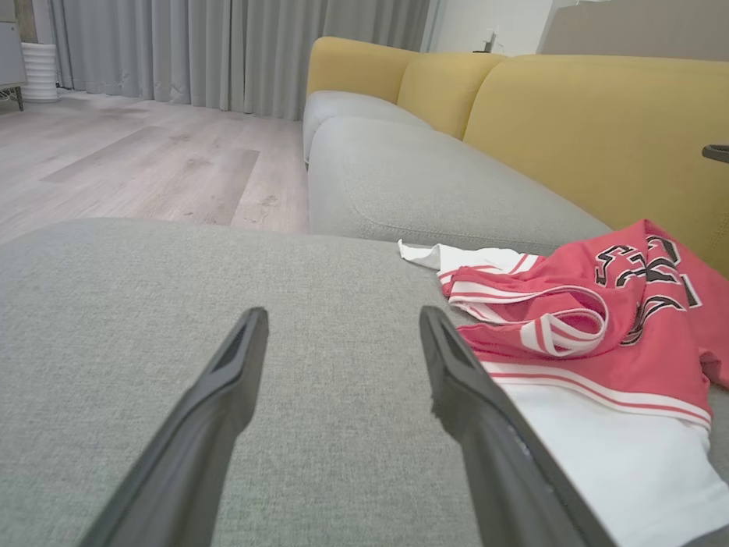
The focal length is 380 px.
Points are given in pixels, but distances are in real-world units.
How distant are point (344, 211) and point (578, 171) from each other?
0.638 meters

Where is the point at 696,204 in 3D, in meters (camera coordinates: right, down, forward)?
(0.576, -0.121, 0.676)

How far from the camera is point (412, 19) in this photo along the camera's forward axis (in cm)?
328.6

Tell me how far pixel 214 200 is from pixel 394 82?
5.671ft

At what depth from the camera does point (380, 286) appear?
0.321 meters

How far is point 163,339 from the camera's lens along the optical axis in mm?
223

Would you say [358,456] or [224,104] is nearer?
[358,456]

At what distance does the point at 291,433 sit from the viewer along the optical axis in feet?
0.598

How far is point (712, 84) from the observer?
27.37 inches

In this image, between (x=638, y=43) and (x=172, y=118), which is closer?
(x=638, y=43)

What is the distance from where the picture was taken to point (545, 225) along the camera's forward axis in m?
0.681

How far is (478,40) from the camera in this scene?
7.540 feet

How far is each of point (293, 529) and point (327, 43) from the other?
2926 millimetres

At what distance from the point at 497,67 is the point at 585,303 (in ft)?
4.900

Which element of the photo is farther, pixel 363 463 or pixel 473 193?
pixel 473 193

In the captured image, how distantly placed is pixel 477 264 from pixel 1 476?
1.091ft

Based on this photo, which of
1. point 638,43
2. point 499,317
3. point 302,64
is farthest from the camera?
point 302,64

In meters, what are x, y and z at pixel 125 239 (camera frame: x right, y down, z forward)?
(-0.224, -0.033, 0.343)

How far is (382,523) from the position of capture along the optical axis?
155mm

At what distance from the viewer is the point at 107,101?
2.805 m

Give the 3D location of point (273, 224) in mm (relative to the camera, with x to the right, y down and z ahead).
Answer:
(-328, -176, 1357)

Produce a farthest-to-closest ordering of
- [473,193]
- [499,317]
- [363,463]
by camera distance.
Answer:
1. [473,193]
2. [499,317]
3. [363,463]

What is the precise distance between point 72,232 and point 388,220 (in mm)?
413
